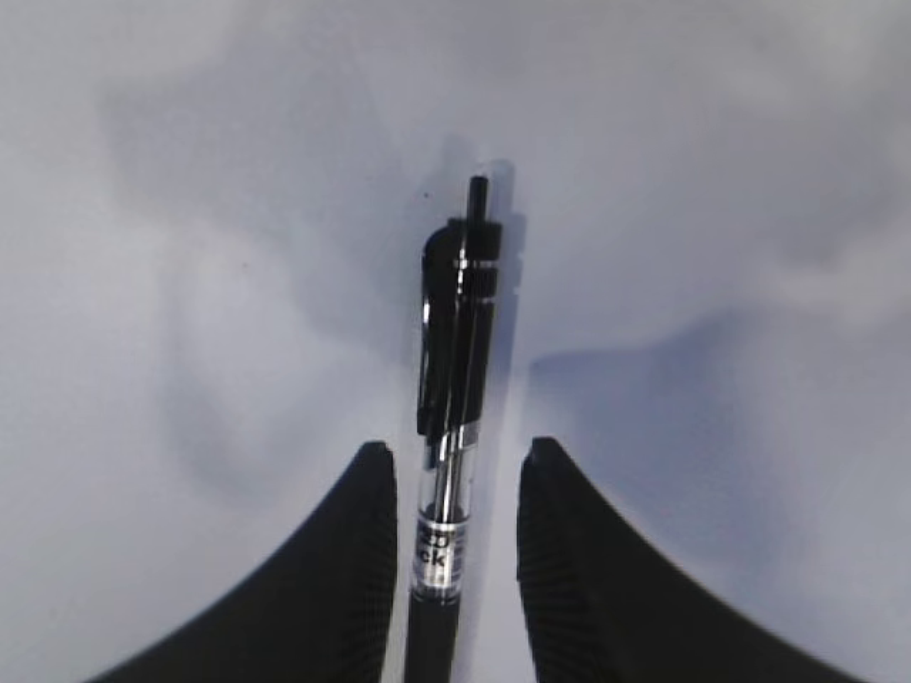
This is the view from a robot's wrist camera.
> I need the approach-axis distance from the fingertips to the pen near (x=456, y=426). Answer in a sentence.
The axial distance from the jaws to the pen near (x=456, y=426) is 2.3 cm.
